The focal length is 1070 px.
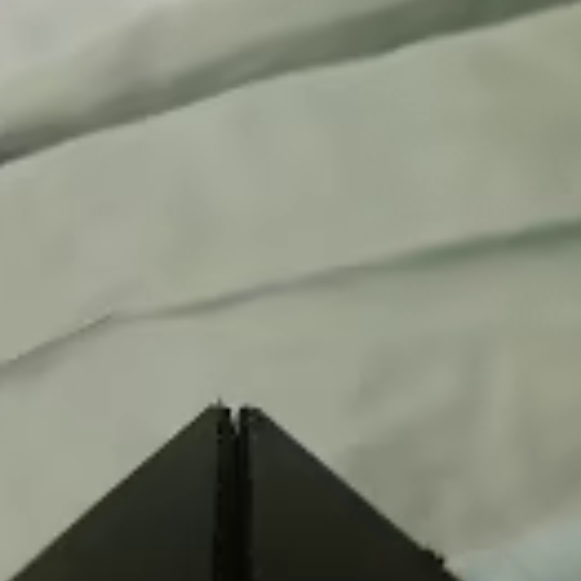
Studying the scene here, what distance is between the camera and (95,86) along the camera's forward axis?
322 mm

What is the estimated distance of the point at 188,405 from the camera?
0.332m

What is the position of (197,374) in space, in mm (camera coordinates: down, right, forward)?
(26, -29, 334)

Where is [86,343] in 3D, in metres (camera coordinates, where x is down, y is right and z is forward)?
(0.016, -0.060, 0.314)

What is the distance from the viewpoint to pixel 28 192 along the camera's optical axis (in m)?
0.306

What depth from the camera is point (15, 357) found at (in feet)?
0.984

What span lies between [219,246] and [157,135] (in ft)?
0.131

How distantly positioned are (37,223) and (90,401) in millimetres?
55

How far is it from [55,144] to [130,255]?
40 millimetres

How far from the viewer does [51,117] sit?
31.3cm

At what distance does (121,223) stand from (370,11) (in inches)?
5.00

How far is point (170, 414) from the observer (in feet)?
1.076

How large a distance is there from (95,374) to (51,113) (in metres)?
0.079

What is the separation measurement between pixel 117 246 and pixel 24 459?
68mm

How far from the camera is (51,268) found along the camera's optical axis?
30.8 cm

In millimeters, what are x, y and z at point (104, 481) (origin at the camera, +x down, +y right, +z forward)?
(56, -55, 314)

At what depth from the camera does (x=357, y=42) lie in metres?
0.377

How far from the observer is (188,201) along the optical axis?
33.4 centimetres
